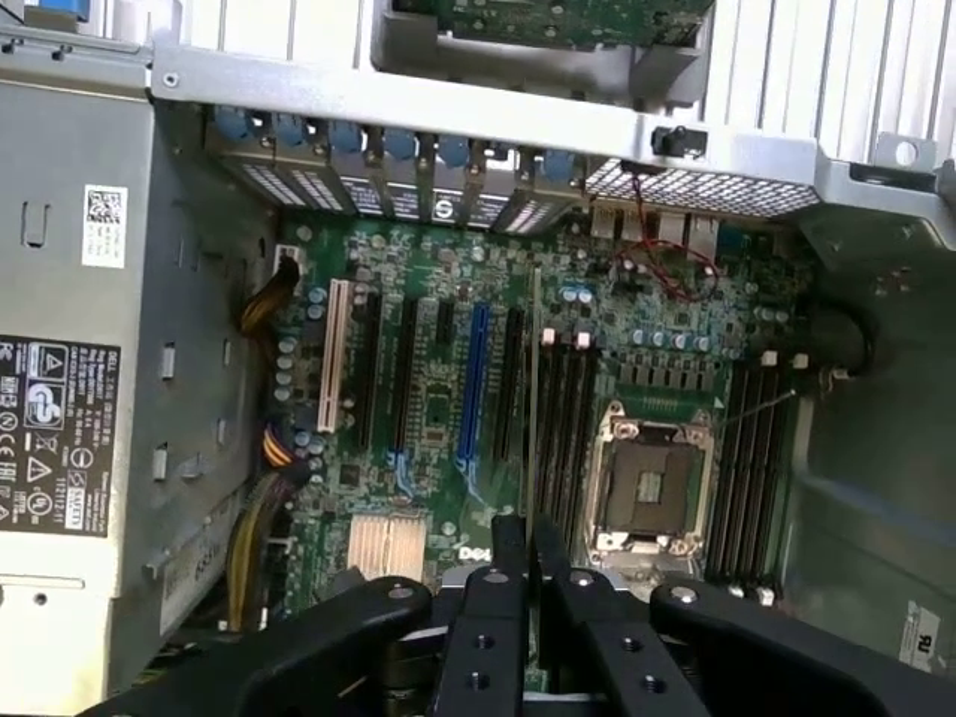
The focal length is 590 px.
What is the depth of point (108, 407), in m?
0.195
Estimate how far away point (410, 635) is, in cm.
9.7
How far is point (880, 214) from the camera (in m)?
0.236
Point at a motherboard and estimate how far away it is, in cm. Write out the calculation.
Position in the image: (469, 377)
Edge pixels: (270, 411), (724, 420)
Apparent size = √((724 - 270)² + (420 - 411)²) = 454 px
Real size ≈ 27.8 cm
Distance from the camera = focal length · real size / apparent size = 590 · 27.8 / 454 = 36.1 cm
